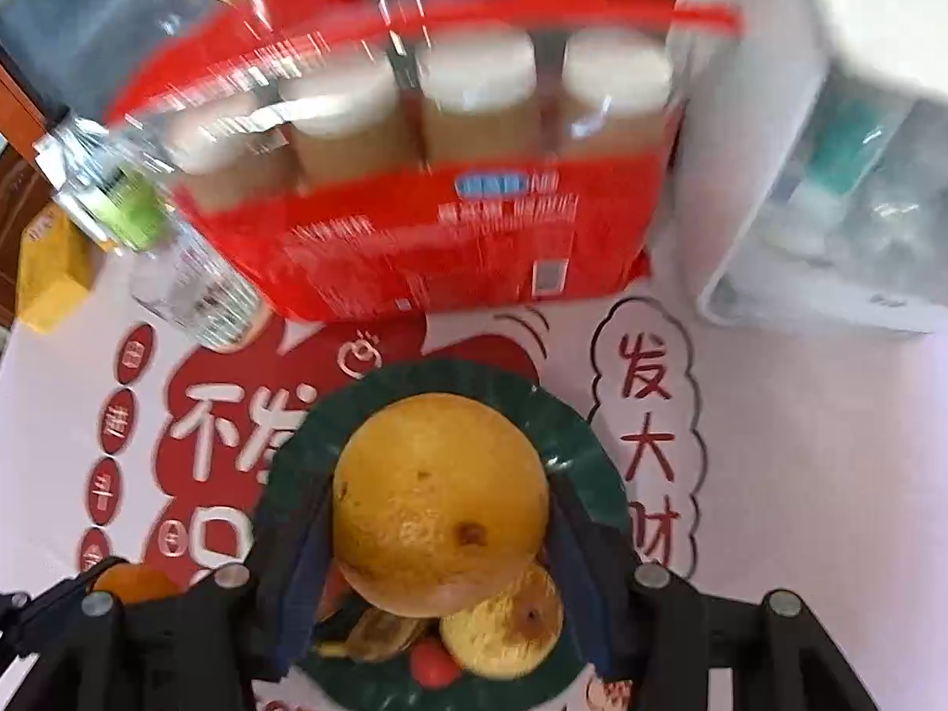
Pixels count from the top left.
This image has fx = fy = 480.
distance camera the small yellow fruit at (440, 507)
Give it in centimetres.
9.5 cm.
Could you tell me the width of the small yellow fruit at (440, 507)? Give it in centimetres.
Somewhere near 5.0 cm.
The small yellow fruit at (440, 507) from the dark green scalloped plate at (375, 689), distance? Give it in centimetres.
It's about 23.4 cm.
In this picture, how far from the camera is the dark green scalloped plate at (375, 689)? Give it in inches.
Estimated at 9.6 in.
